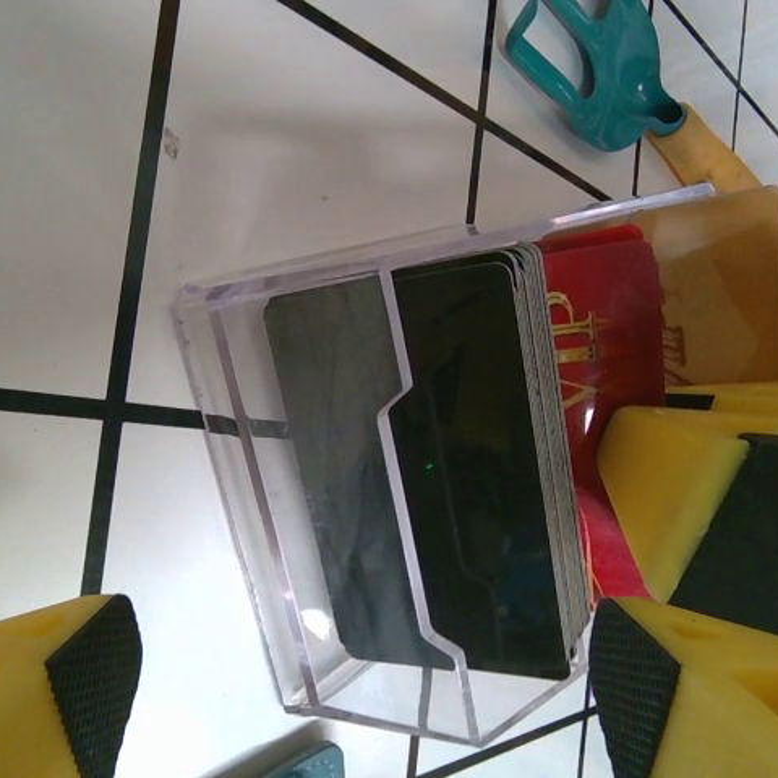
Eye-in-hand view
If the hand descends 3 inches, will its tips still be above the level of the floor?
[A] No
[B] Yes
A
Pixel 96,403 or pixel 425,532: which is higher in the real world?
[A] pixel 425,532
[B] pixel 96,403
A
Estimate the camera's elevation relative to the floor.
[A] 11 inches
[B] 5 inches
B
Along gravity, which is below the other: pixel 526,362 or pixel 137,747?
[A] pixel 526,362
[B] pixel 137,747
B
